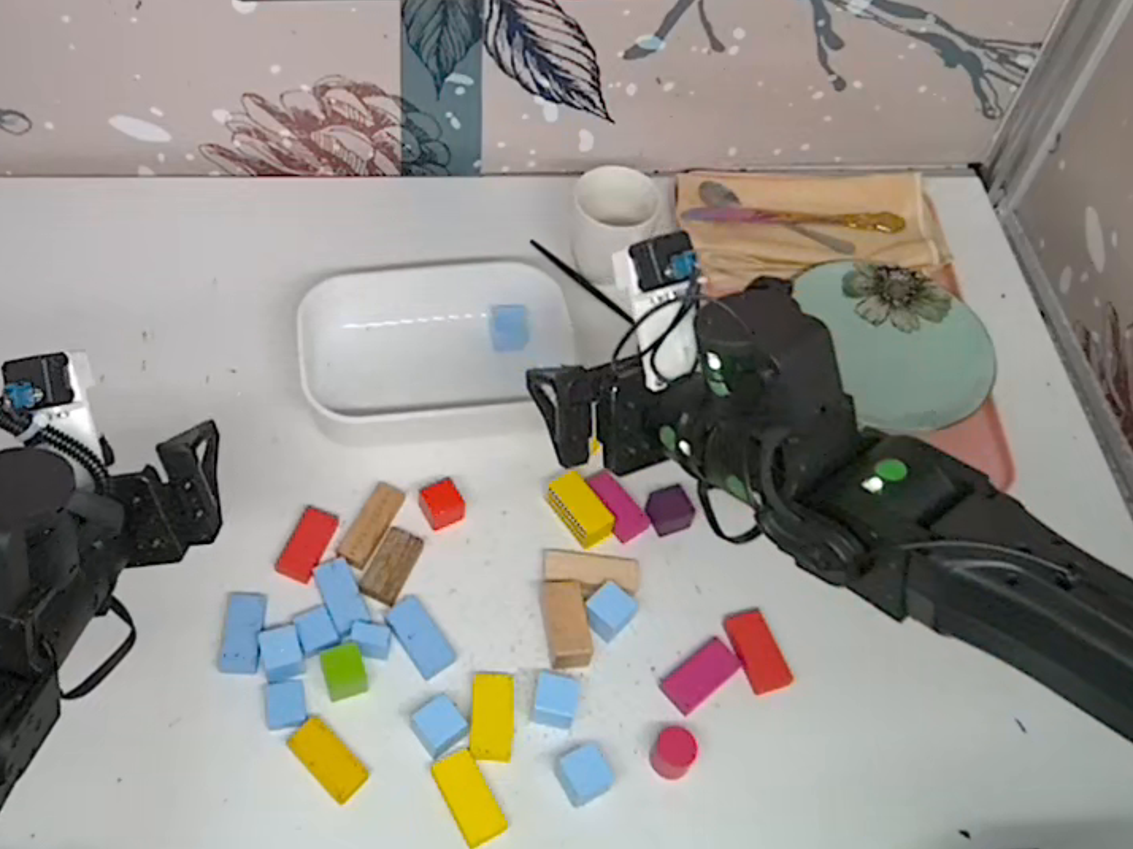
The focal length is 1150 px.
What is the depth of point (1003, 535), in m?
0.54
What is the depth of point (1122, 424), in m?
1.09
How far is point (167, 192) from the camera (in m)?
1.25
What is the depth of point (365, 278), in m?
1.06
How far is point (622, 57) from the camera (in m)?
1.17
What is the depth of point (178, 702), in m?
0.89
